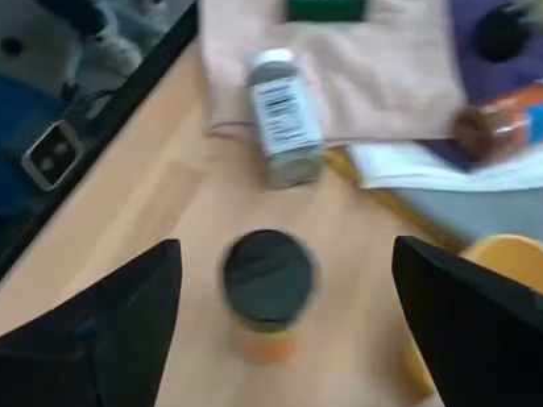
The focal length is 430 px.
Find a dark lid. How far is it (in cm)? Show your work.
Pixel: (268, 268)
Opposite edges: (268, 229), (268, 322)
Size in pixels = 322 - 229 = 93 px
Real size ≈ 4.2 cm
Depth = focal length × real size / size in pixels = 430 × 4.2 / 93 = 19.4 cm
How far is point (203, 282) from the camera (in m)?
0.31
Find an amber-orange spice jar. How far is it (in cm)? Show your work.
Pixel: (500, 127)
Opposite edges: (515, 91), (535, 144)
Size in pixels = √((535 - 515)² + (144 - 91)²) = 57 px
Real size ≈ 4.3 cm
Depth = focal length × real size / size in pixels = 430 × 4.3 / 57 = 32.4 cm
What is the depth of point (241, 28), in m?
0.44
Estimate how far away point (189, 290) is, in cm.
30.6
